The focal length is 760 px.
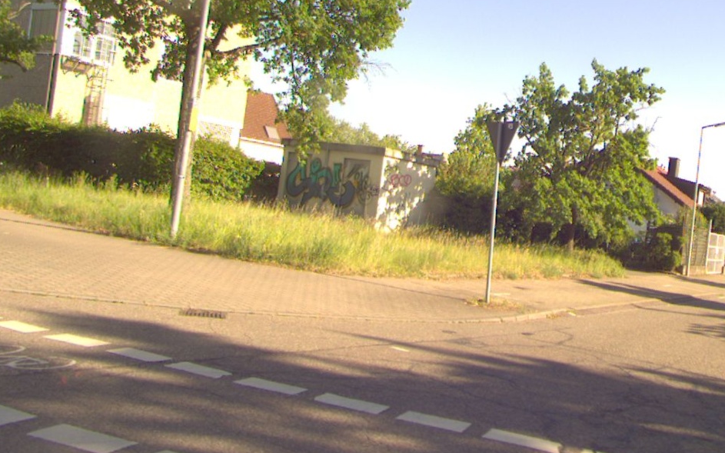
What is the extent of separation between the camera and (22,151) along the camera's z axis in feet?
96.0

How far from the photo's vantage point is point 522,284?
56.2 feet

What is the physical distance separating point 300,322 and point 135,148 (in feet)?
56.8

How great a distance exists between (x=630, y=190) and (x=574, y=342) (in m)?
15.3

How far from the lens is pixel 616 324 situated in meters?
12.6

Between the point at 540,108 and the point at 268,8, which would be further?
the point at 540,108

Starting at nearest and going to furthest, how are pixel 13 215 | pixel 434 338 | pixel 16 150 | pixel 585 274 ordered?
pixel 434 338, pixel 13 215, pixel 585 274, pixel 16 150

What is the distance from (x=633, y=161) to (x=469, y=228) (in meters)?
6.06

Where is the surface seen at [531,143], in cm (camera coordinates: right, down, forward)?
(572, -273, 2517)

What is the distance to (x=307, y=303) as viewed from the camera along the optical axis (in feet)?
35.9

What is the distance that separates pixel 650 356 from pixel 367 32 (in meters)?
13.3

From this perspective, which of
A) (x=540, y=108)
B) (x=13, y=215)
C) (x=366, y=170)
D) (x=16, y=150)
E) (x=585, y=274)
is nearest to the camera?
(x=13, y=215)

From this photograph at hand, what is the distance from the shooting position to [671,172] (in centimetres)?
5872

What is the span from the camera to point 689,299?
20.2 meters

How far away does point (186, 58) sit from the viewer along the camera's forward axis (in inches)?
759

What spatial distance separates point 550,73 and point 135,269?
18.9 meters

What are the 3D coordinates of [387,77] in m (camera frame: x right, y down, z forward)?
(0.77, -4.12, 21.95)

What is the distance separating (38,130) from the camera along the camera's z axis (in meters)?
29.0

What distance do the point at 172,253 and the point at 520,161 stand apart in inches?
624

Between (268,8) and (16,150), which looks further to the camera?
(16,150)

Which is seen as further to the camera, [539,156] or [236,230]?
[539,156]

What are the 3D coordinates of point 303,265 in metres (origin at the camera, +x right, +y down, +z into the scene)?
(-0.97, 0.66, 13.77)

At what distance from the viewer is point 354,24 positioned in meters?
20.1
